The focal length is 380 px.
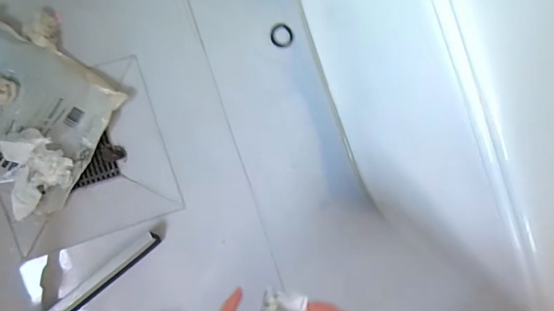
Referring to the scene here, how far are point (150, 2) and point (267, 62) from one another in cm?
21.6

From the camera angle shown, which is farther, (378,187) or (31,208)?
(378,187)

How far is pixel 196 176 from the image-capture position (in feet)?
2.128

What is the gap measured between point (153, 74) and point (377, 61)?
37.3cm

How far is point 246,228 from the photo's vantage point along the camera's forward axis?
0.664 m

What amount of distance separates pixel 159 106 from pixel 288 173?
0.246 m

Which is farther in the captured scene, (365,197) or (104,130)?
(365,197)

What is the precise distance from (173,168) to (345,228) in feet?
1.041

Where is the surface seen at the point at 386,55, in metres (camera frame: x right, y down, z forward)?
(0.180, -0.164, 0.628)

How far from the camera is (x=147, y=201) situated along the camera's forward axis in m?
0.632

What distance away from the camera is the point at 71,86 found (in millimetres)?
608

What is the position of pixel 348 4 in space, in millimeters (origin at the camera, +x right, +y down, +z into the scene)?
(118, -248, 631)

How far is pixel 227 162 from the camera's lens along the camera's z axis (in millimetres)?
656

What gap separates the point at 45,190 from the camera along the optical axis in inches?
23.47

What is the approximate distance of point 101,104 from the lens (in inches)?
23.97

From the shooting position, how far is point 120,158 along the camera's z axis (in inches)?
24.81

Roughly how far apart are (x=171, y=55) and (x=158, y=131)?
13.0 cm

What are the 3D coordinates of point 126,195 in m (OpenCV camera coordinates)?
(-0.248, 0.065, 0.628)

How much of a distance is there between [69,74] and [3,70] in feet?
0.304

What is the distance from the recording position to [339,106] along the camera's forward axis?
2.203ft
